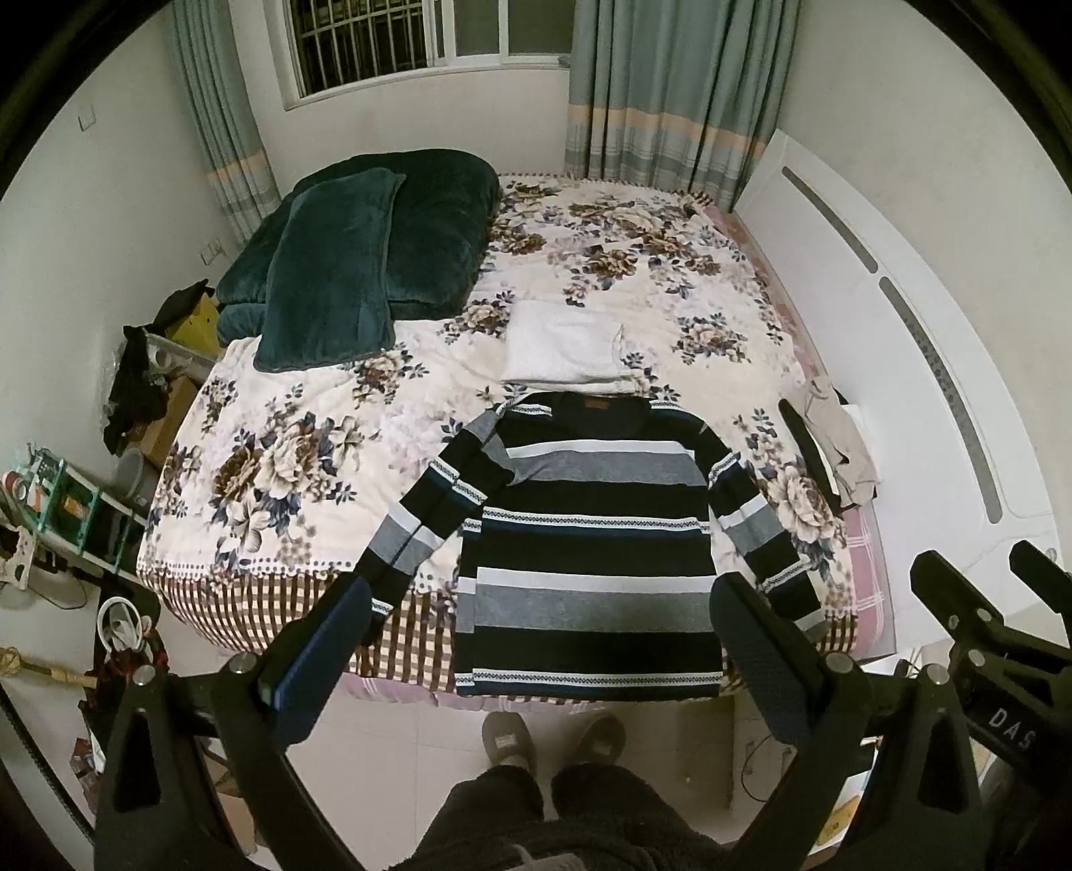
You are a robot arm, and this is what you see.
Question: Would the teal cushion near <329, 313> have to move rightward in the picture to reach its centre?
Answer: yes

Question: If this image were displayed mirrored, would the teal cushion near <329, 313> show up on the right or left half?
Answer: right

